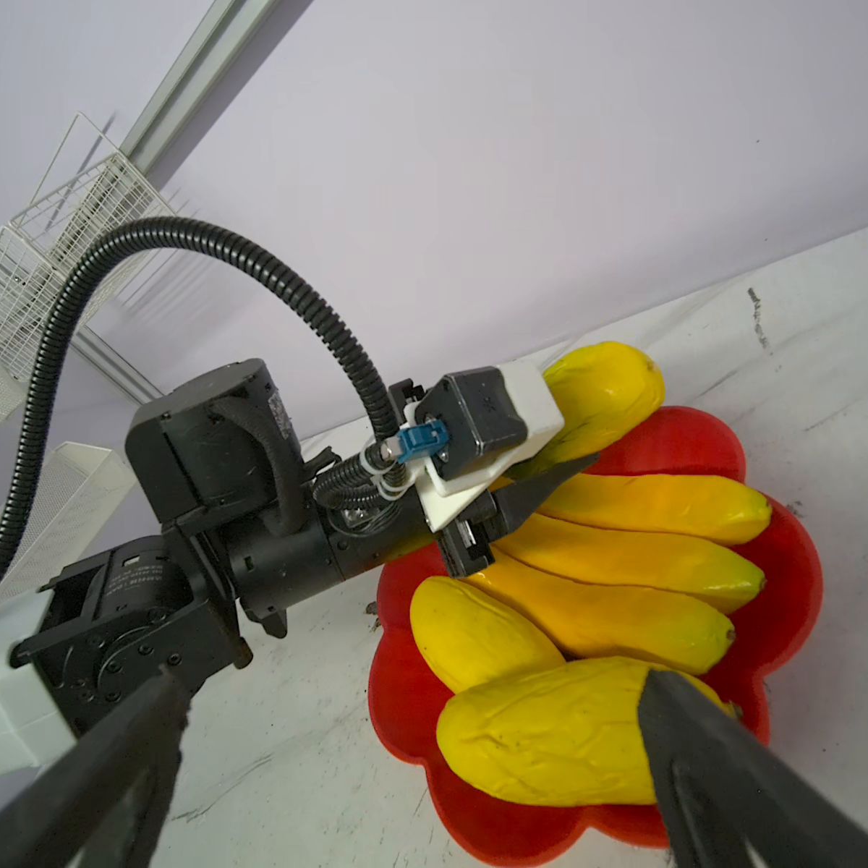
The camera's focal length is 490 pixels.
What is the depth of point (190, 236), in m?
0.15
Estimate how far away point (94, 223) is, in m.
0.59
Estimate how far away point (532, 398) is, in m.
0.19
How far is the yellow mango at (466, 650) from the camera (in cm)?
26.9
